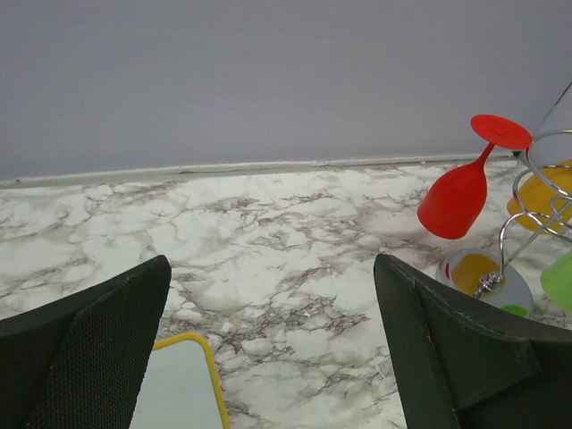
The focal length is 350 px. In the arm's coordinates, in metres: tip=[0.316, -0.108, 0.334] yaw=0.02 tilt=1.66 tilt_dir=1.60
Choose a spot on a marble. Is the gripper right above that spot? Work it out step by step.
Marble: pixel (271, 254)
Spot straight below the gripper: below the picture
Gap right in the picture ≈ 0.026 m
Gap up in the picture ≈ 0.262 m
Picture right, in the arm's axes = (cos(yaw), sin(yaw)) = (cos(0.02), sin(0.02)) = (1.000, 0.020)
Picture up, in the arm's axes = (-sin(yaw), cos(yaw)) = (-0.020, 1.000)
Move = gap right * picture right + gap up * picture up = 0.026 * (1.000, 0.020) + 0.262 * (-0.020, 1.000) = (0.021, 0.263) m
New position = tip + move = (0.316, -0.108) + (0.021, 0.263) = (0.337, 0.155) m
Distance to move = sqrt(0.021^2 + 0.263^2) = 0.264 m
Lined up (within 0.02 m)? 0.264 >= 0.02, so no
